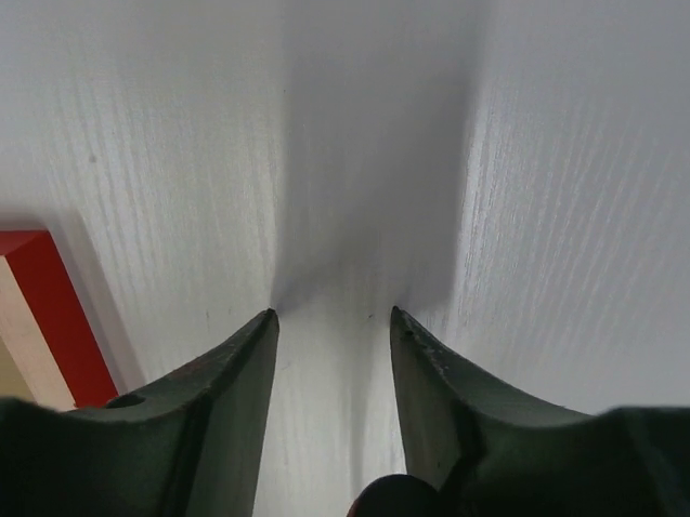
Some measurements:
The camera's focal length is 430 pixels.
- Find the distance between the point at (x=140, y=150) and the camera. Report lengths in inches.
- Roughly 5 inches.
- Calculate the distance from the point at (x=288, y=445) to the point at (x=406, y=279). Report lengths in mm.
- Around 97 millimeters, point to point.
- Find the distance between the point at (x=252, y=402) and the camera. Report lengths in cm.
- The camera is 10 centimeters from the point at (x=252, y=402).
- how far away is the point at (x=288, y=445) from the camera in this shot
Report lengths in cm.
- Its depth is about 18 centimeters.
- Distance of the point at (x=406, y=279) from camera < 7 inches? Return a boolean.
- true
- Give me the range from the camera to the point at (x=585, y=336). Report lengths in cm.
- I'd say 15 centimeters.
